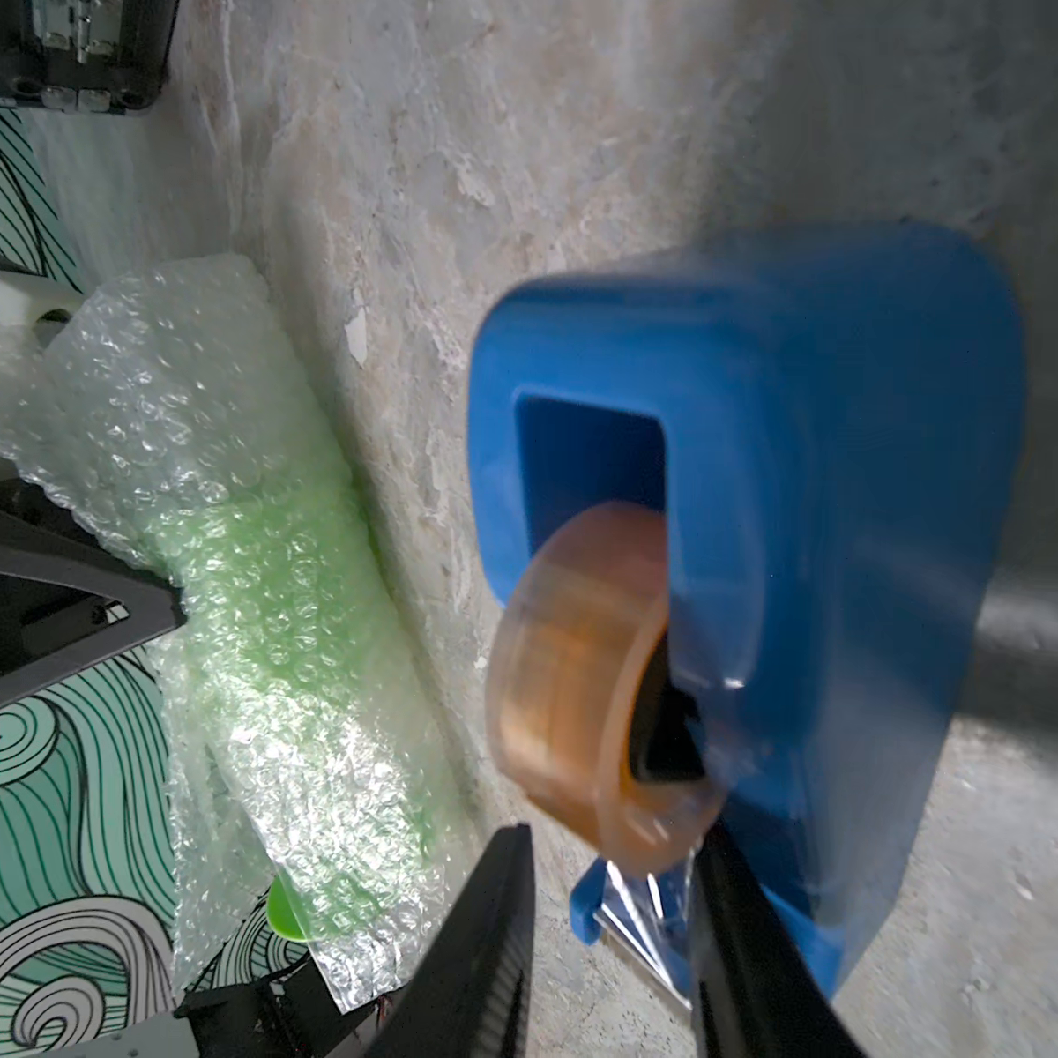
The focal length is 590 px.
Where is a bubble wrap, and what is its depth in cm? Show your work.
Location: (162, 420)
Edges: (76, 315), (381, 991)
Span in pixels = √((381 - 76)² + (991 - 315)²) = 742 px
Actual span ≈ 26.6 cm
Distance from the camera = focal length · actual span / span in pixels = 590 · 26.6 / 742 = 21.2 cm
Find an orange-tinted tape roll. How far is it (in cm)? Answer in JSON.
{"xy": [579, 633], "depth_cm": 6.6}
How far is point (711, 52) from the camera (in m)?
0.10
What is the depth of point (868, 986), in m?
0.12
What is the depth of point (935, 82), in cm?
7.5
